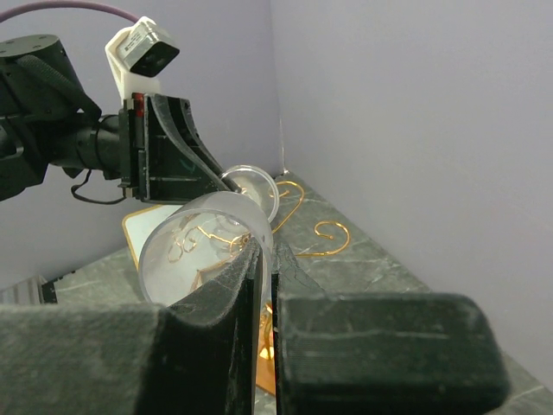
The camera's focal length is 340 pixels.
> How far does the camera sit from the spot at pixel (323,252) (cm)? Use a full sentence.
The estimated depth of the spot at pixel (323,252) from the camera is 83.6cm.
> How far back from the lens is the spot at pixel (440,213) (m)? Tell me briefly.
The depth of the spot at pixel (440,213) is 0.634m.
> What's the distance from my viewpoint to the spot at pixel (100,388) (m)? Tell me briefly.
The depth of the spot at pixel (100,388) is 0.029m.
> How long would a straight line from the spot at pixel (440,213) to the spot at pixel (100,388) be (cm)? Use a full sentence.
The actual distance between the spot at pixel (440,213) and the spot at pixel (100,388) is close to 68.0cm.
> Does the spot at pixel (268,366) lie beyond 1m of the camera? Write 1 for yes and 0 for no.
0
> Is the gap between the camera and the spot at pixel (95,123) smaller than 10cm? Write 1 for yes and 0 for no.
0
